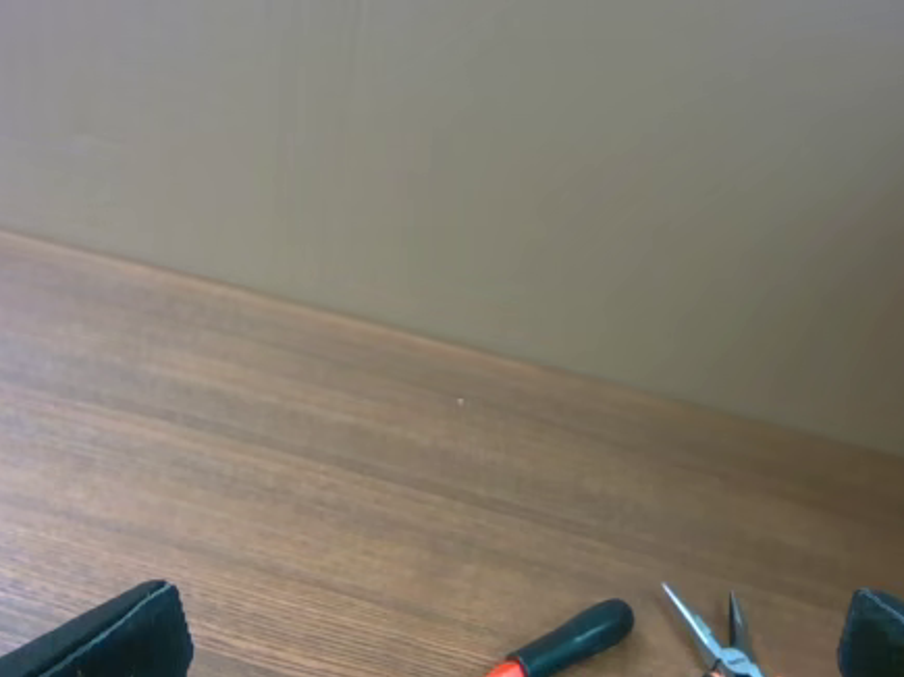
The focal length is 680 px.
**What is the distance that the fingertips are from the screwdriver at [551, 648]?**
9.5 inches, roughly.

